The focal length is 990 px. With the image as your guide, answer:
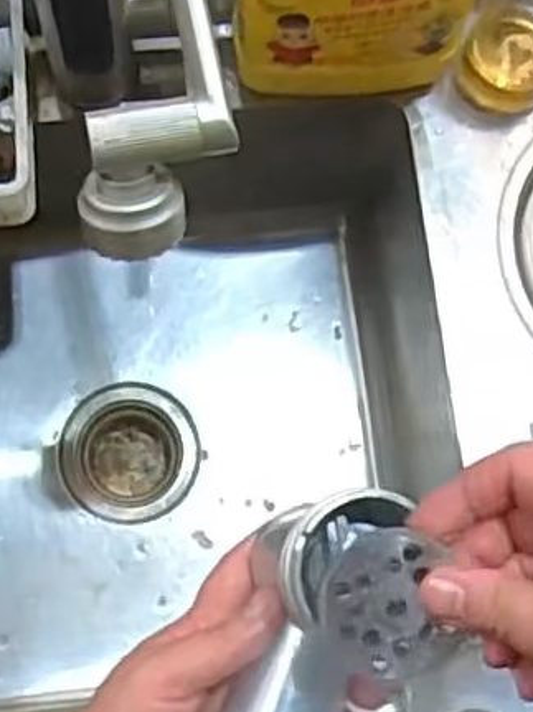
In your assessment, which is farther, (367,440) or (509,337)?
(367,440)

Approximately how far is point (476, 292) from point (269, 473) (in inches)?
9.78

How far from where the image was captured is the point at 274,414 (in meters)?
0.82

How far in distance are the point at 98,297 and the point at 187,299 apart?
76mm

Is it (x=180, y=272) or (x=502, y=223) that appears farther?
(x=180, y=272)

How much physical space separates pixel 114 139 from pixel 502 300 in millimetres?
321

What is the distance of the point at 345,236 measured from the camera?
836 millimetres

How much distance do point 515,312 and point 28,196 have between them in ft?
1.06

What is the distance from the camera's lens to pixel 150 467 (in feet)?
2.78

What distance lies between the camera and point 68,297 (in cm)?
83.2

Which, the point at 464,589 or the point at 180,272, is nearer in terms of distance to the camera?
the point at 464,589

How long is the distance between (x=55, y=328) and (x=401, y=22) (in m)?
0.39

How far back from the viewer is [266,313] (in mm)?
840

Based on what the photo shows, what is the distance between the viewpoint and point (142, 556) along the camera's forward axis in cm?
77.7

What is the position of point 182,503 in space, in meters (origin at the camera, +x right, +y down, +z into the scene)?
(-0.068, 0.118, 0.794)

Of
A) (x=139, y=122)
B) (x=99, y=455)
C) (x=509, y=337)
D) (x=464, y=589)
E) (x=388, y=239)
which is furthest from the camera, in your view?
(x=99, y=455)

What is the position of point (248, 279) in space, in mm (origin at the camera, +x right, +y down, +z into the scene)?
(-16, -66, 848)

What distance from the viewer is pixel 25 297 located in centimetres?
83.1

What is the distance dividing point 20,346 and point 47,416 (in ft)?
0.21

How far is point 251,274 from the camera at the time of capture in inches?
33.39

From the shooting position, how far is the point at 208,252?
853 mm

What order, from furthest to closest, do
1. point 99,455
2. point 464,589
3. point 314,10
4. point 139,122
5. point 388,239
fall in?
point 99,455 > point 388,239 > point 314,10 > point 139,122 > point 464,589

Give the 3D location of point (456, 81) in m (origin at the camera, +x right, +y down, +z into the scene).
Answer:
(0.131, -0.190, 0.689)
